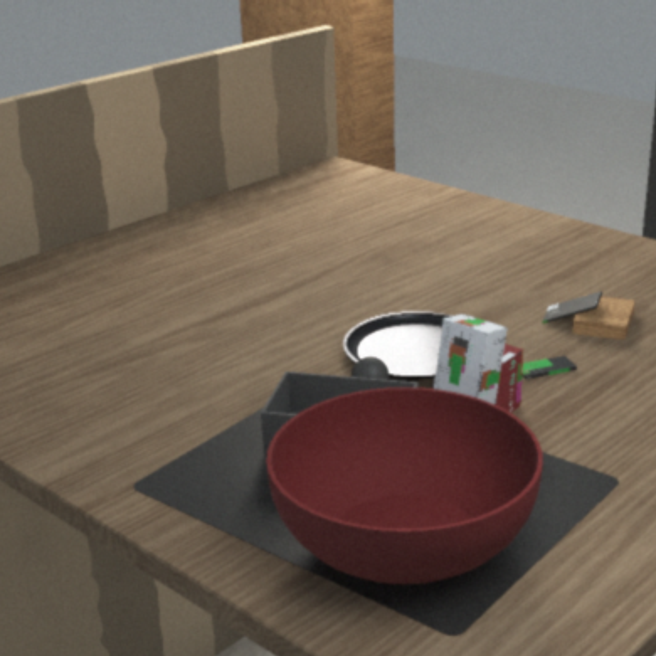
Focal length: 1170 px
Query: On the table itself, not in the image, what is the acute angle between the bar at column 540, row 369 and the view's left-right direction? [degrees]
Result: 18 degrees
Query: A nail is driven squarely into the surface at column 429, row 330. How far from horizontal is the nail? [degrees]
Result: 88 degrees
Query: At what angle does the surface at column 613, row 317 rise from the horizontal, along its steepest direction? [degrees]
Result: 1 degree
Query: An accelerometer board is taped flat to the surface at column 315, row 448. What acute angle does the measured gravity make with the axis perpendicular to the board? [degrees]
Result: 71 degrees
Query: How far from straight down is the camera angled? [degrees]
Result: 65 degrees
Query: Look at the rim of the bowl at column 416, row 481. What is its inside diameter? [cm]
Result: 22.8 centimetres
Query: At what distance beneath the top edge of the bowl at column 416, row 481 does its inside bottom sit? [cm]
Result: 8.7 centimetres
